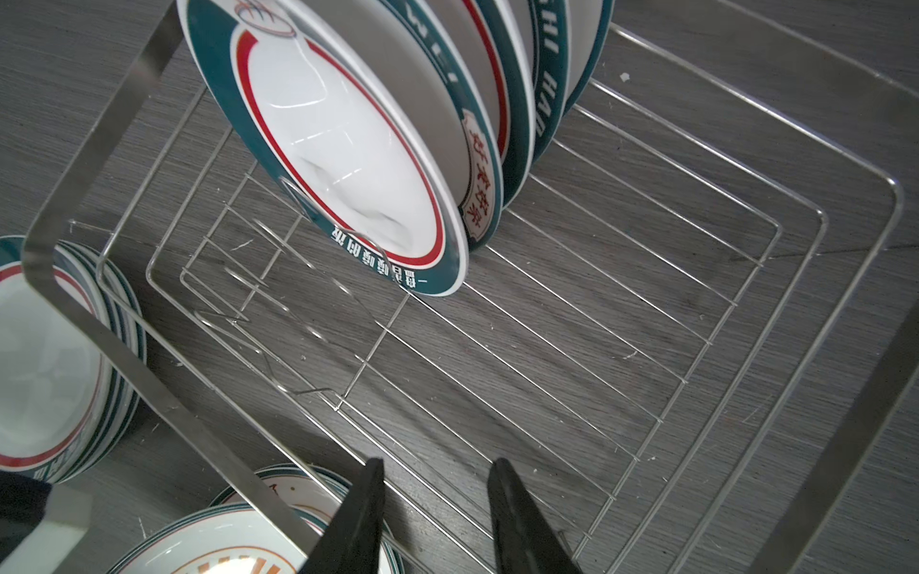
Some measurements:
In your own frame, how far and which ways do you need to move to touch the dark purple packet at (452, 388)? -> Not in view.
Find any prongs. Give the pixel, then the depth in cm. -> (262, 291), 28.6 centimetres
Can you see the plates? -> Yes.
